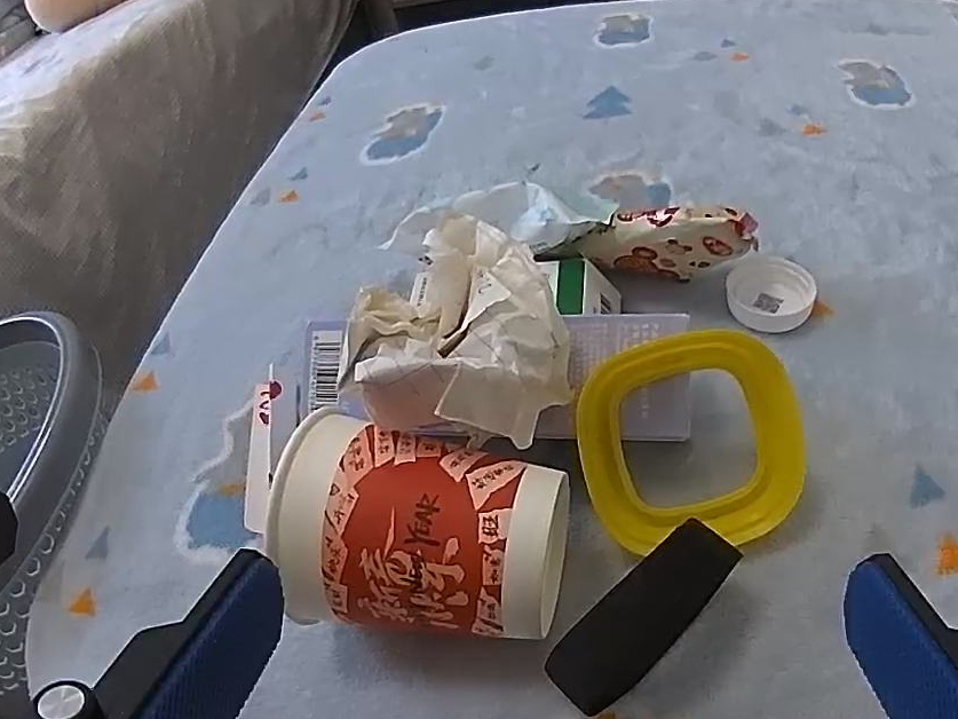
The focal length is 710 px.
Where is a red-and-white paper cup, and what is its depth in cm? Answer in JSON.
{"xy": [382, 527], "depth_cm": 18.5}
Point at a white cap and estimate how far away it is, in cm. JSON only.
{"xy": [770, 294], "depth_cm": 31.2}
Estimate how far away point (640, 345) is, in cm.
22.0
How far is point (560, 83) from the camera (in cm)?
50.6
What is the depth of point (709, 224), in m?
0.277
